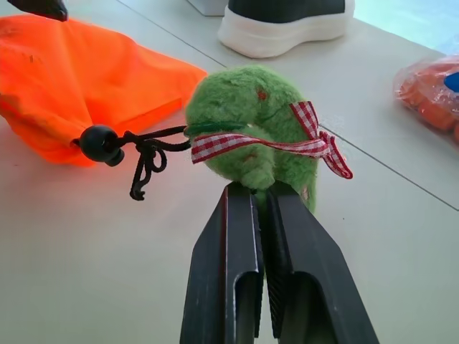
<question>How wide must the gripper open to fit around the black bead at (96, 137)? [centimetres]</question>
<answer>2.1 cm</answer>
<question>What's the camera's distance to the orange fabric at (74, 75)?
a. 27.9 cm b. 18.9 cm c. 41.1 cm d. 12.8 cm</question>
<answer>b.</answer>
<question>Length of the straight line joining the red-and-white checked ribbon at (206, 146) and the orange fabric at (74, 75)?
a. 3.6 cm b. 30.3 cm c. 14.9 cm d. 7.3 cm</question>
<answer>c.</answer>
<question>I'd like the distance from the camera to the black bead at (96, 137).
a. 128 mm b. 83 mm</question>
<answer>a.</answer>
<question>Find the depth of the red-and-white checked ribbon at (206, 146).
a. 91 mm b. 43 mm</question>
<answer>a.</answer>
